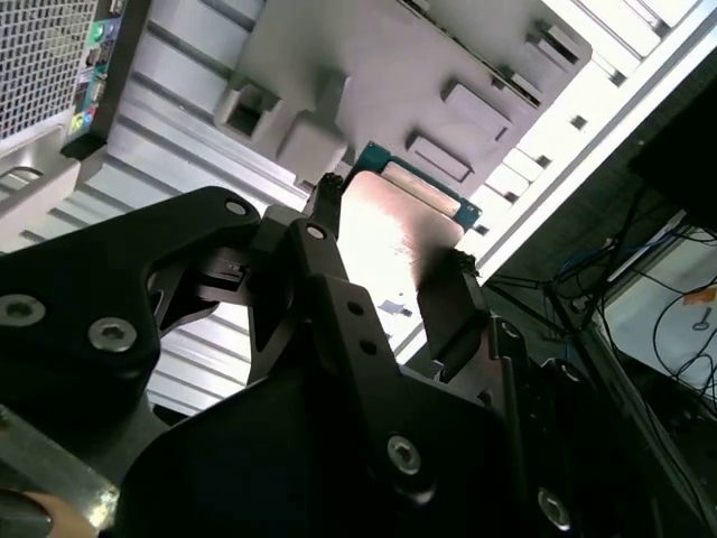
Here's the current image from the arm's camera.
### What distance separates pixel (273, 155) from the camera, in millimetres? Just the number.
373

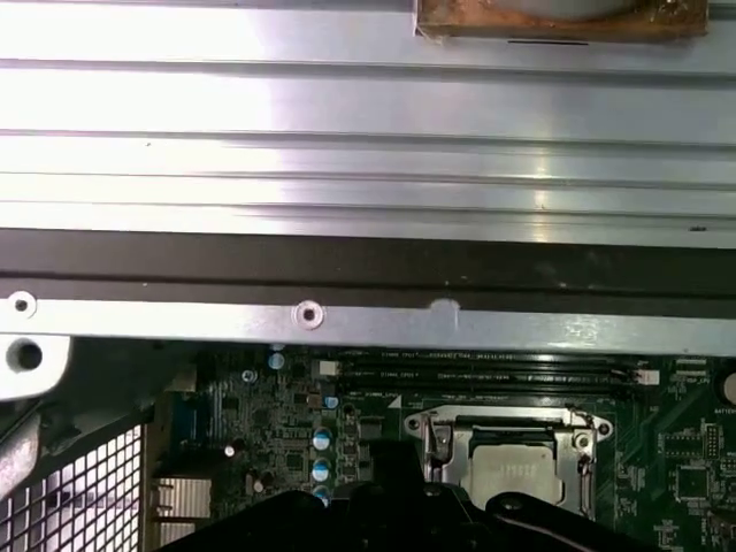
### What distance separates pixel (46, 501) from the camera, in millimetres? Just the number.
132

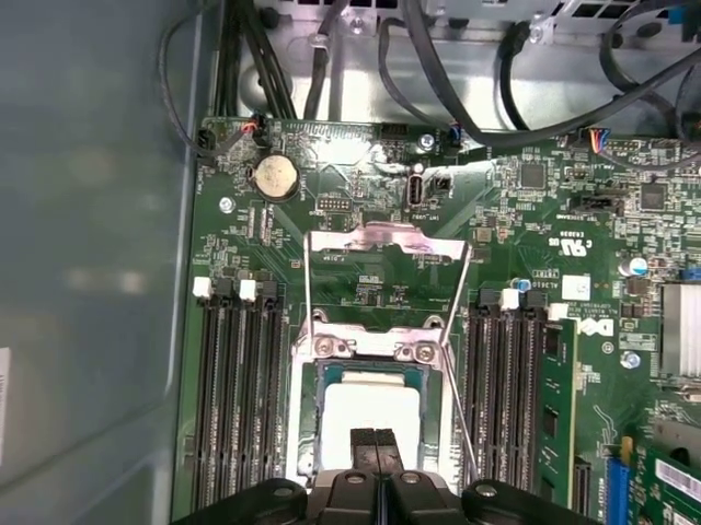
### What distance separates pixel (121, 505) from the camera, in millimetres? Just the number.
164

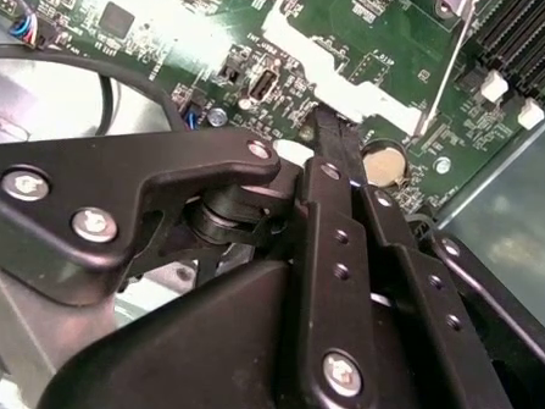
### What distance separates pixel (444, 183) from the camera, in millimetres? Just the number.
219

